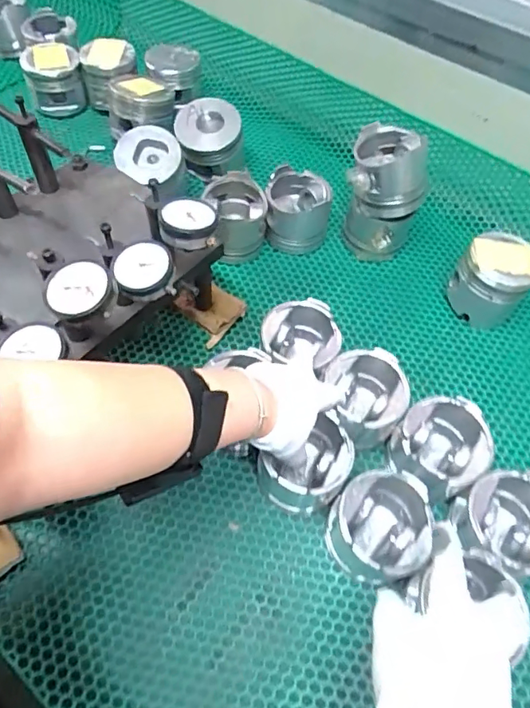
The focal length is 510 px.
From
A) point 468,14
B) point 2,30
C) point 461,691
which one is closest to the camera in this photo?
point 461,691

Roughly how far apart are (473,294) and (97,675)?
63.1 centimetres

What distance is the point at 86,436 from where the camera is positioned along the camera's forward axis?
0.311 m

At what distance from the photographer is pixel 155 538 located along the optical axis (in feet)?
1.763

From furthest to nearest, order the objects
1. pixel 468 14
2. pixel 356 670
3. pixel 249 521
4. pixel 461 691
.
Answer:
1. pixel 468 14
2. pixel 249 521
3. pixel 356 670
4. pixel 461 691

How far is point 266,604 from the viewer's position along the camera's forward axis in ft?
1.667

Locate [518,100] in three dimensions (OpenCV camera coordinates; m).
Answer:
(0.354, -0.353, 0.701)

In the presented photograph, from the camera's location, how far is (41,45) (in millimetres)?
899

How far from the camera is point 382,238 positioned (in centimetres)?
73.2

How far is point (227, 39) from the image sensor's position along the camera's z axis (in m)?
0.949

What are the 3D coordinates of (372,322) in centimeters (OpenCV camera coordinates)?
(15.2, -4.5, 71.6)

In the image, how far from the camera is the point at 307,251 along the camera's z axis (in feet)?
2.529

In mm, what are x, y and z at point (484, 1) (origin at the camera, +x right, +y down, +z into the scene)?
(276, -443, 626)

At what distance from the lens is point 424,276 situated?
0.762 metres

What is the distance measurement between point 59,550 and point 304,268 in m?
0.487

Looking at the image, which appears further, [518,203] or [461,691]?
[518,203]

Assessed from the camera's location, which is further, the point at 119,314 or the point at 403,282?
the point at 403,282

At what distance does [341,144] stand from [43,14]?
64.2 cm

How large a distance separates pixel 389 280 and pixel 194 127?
398mm

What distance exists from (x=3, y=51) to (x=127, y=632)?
43.99 inches

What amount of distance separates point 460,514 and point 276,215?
44.9cm

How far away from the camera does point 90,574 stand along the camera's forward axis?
1.682ft
